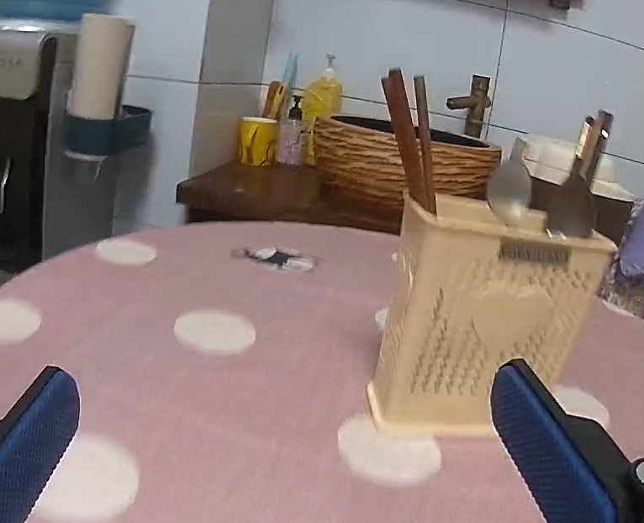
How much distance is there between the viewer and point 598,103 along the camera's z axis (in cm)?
115.1

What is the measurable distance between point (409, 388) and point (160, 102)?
0.802 meters

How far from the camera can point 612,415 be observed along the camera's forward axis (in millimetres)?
390

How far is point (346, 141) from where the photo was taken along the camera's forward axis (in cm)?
89.7

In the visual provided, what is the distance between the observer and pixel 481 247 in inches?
11.63

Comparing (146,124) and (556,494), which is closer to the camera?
(556,494)

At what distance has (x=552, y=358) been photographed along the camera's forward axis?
0.334 meters

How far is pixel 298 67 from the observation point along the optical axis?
4.100ft

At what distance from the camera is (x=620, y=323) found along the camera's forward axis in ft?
1.937

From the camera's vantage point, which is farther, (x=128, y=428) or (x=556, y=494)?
(x=128, y=428)

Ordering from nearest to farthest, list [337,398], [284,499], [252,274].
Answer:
[284,499] < [337,398] < [252,274]

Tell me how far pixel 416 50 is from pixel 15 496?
128.5cm

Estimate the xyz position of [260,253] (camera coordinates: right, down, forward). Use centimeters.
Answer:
(-7.6, -1.0, 63.1)

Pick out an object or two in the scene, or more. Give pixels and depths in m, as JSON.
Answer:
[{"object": "metal spoon", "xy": [511, 182], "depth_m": 0.321}, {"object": "cream perforated plastic utensil holder", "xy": [477, 321], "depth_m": 0.315}]

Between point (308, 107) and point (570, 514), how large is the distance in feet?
3.939

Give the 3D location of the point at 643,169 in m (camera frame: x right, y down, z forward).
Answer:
(0.872, -0.227, 1.180)

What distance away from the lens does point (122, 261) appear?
0.535 m

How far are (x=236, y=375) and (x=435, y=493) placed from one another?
172mm
